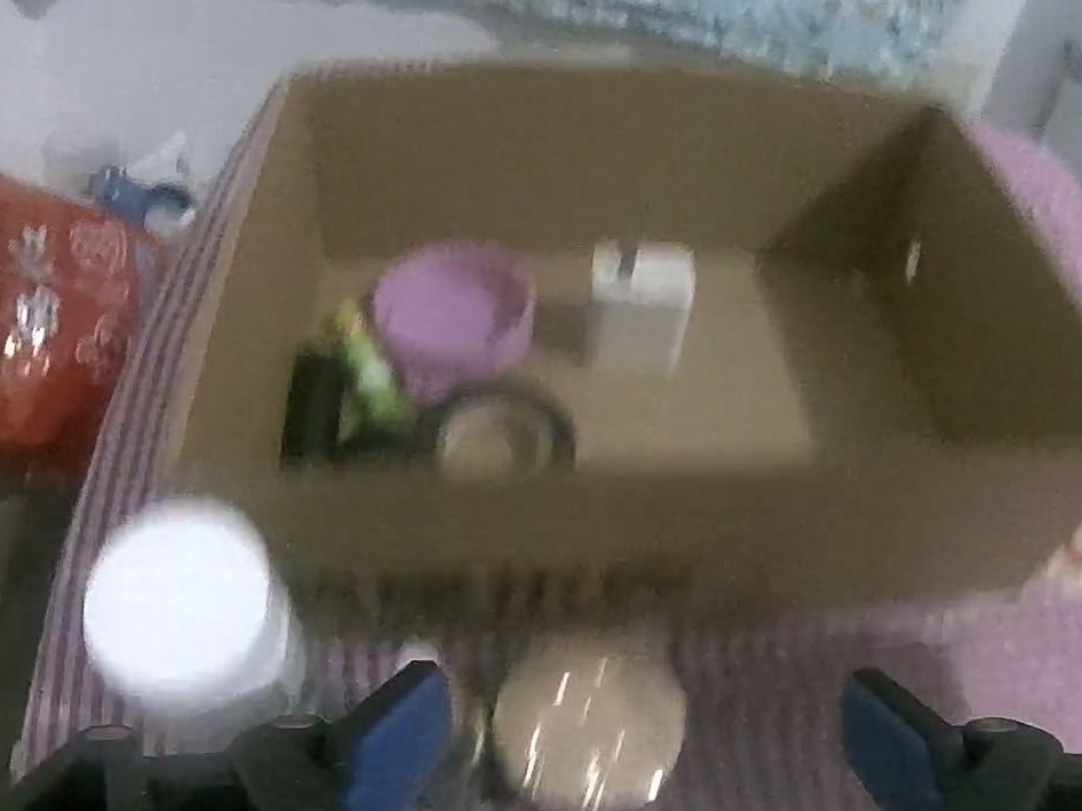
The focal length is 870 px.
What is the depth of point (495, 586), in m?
0.25
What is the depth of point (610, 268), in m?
0.34
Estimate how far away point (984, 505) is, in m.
0.26
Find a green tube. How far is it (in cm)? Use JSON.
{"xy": [370, 367], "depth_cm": 33.2}
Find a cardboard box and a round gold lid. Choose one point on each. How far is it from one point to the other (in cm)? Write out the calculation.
Cardboard box: pixel (666, 505), depth ≈ 23.1 cm
Round gold lid: pixel (590, 732), depth ≈ 23.9 cm
Offset in the image plane ≈ 6.9 cm
Depth offset = 23.9 - 23.1 = 0.8 cm
Distance = √(offset in the image plane² + depth offset²) = √(6.9² + 0.8²) = 6.9 cm
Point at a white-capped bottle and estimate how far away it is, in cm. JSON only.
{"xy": [175, 614], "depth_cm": 17.0}
